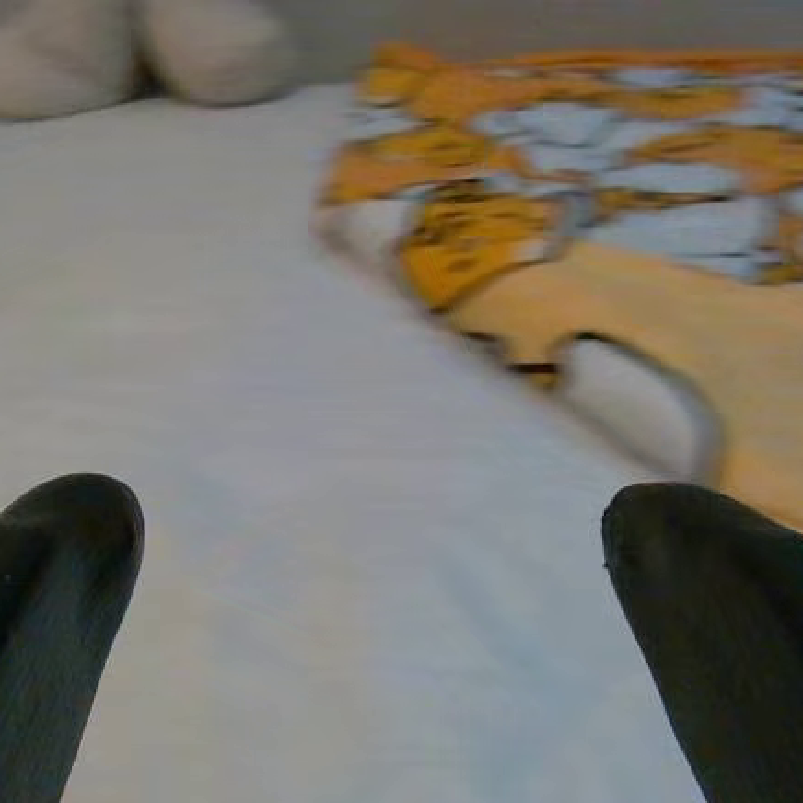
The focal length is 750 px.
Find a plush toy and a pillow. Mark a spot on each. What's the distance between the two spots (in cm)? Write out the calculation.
Plush toy: at (63, 56), depth ≈ 94.2 cm
Pillow: at (216, 50), depth ≈ 92.3 cm
Gap in the image plane ≈ 19.8 cm
Depth gap = 94.2 - 92.3 = 1.9 cm
Distance = sqrt(gap in the image plane^2 + depth gap^2) = sqrt(19.8^2 + 1.9^2) = 19.9 cm
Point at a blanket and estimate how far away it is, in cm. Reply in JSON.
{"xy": [678, 210], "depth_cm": 60.2}
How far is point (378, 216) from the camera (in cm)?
56.0
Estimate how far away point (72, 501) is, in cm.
9.1
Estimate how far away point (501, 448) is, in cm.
38.3
